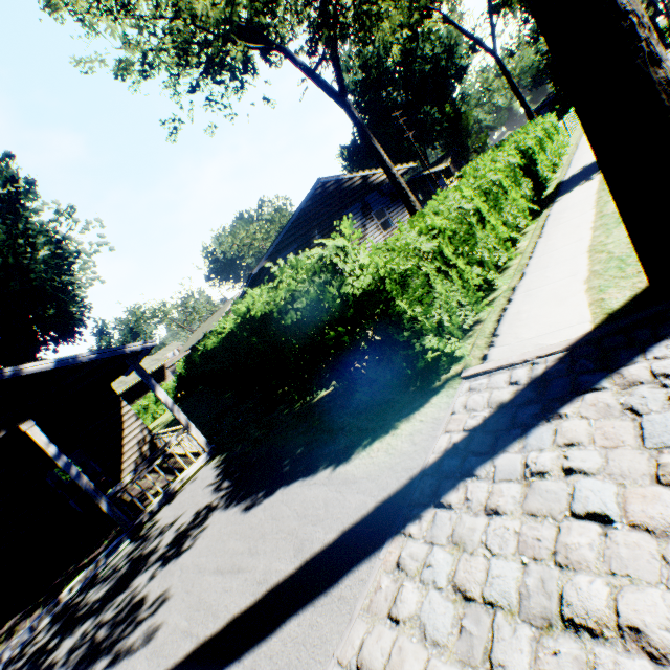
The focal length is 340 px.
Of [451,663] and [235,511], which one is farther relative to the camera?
[235,511]

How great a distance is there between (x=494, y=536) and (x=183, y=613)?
4178mm

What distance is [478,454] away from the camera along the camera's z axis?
356 centimetres

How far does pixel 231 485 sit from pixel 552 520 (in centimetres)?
619

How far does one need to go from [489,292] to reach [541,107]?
65620mm

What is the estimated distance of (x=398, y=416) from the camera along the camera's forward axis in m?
5.32

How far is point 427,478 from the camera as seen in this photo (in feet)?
12.3

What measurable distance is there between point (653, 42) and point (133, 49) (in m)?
21.7

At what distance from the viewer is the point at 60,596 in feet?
23.3

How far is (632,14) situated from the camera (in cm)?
294

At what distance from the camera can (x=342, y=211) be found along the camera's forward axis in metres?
20.1

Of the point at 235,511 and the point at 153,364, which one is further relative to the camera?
the point at 153,364

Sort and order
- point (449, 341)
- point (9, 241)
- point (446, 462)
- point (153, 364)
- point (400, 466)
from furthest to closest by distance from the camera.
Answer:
point (153, 364), point (9, 241), point (449, 341), point (400, 466), point (446, 462)

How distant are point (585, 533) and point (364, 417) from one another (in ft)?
12.7

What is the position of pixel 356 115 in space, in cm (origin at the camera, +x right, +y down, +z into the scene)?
(109, -1113, 1700)

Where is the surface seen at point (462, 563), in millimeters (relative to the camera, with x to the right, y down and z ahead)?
(1018, 1831, 2682)

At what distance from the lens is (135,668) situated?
404 cm

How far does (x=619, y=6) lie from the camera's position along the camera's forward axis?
9.63 feet

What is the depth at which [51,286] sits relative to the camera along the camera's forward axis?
1742 centimetres

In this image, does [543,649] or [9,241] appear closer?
[543,649]

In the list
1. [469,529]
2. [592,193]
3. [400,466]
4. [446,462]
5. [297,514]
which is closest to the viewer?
[469,529]

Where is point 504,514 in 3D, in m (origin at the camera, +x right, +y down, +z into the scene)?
(1.42, 1.50, 2.81)

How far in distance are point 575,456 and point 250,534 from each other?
4401 mm
